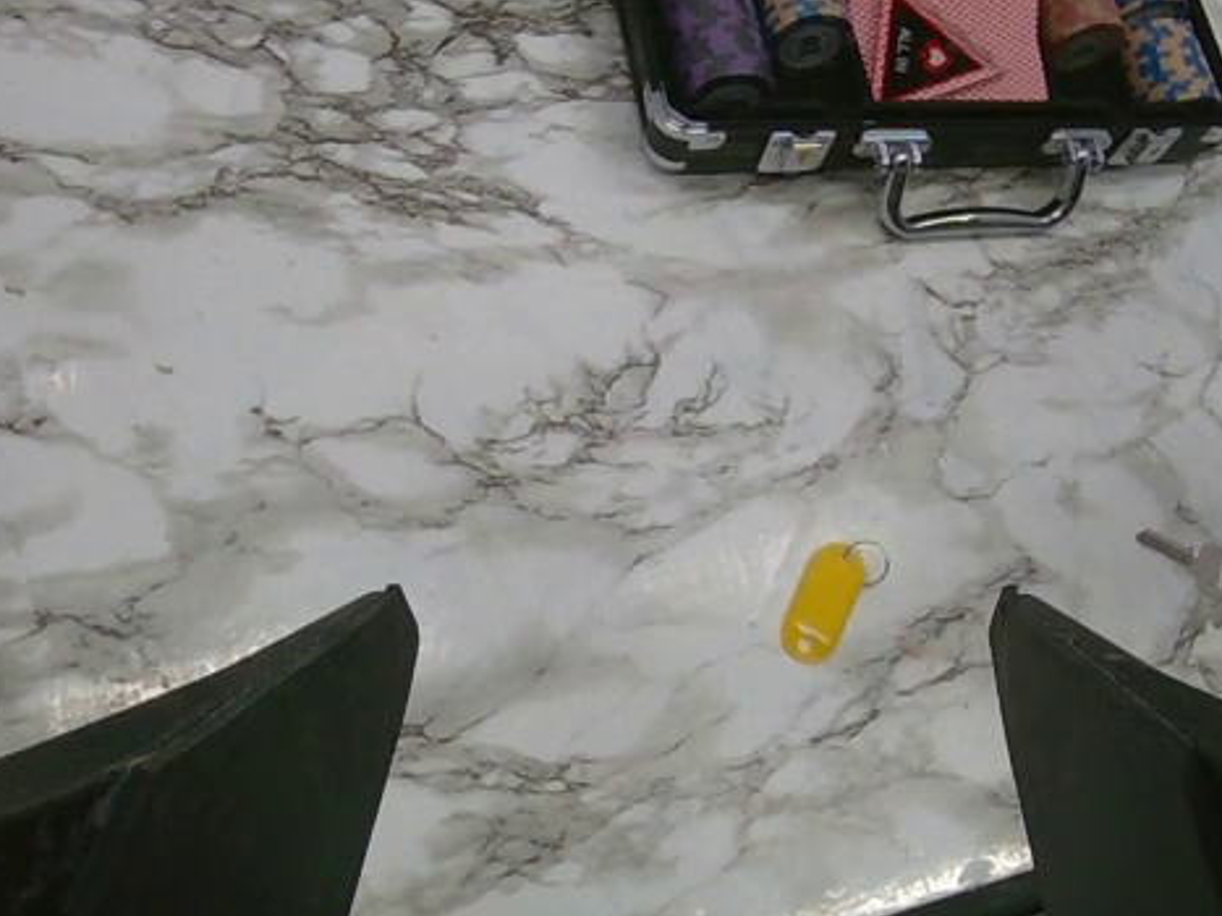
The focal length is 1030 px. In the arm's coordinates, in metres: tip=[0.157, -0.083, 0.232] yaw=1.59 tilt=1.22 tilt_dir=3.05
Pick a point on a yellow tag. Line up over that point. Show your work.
Yellow tag: pixel (817, 621)
Spot straight below the gripper: (543, 747)
Gap right in the picture: about 0.102 m
Gap up in the picture: about 0.048 m
Picture right, in the arm's axes = (cos(yaw), sin(yaw)) = (cos(1.59), sin(1.59)) = (-0.019, 1.000)
Picture up, in the arm's axes = (-sin(yaw), cos(yaw)) = (-1.000, -0.019)
Move = gap right * picture right + gap up * picture up = 0.102 * (-0.019, 1.000) + 0.048 * (-1.000, -0.019) = (-0.050, 0.101) m
Target = tip + move = (0.157, -0.083) + (-0.050, 0.101) = (0.107, 0.018) m
Length of the move = sqrt((-0.050)^2 + 0.101^2) = 0.113 m
Lined up already (within 0.02 m)? 0.113 >= 0.02, so no
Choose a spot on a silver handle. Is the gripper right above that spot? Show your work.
Silver handle: pixel (898, 150)
Spot straight below the gripper: (543, 747)
Gap right in the picture: about 0.130 m
Gap up in the picture: about 0.243 m
Picture right, in the arm's axes = (cos(yaw), sin(yaw)) = (cos(1.59), sin(1.59)) = (-0.019, 1.000)
Picture up, in the arm's axes = (-sin(yaw), cos(yaw)) = (-1.000, -0.019)
Move = gap right * picture right + gap up * picture up = 0.130 * (-0.019, 1.000) + 0.243 * (-1.000, -0.019) = (-0.245, 0.125) m
Target = tip + move = (0.157, -0.083) + (-0.245, 0.125) = (-0.088, 0.042) m
Length of the move = sqrt((-0.245)^2 + 0.125^2) = 0.275 m
Lined up (within 0.02 m)? 0.275 >= 0.02, so no
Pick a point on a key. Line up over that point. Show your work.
Key: pixel (1212, 563)
Spot straight below the gripper: (543, 747)
Gap right in the picture: about 0.293 m
Gap up in the picture: about 0.084 m
Picture right, in the arm's axes = (cos(yaw), sin(yaw)) = (cos(1.59), sin(1.59)) = (-0.019, 1.000)
Picture up, in the arm's axes = (-sin(yaw), cos(yaw)) = (-1.000, -0.019)
Move = gap right * picture right + gap up * picture up = 0.293 * (-0.019, 1.000) + 0.084 * (-1.000, -0.019) = (-0.090, 0.291) m
Target = tip + move = (0.157, -0.083) + (-0.090, 0.291) = (0.067, 0.208) m
Length of the move = sqrt((-0.090)^2 + 0.291^2) = 0.305 m
Lined up already (within 0.02 m)? 0.305 >= 0.02, so no
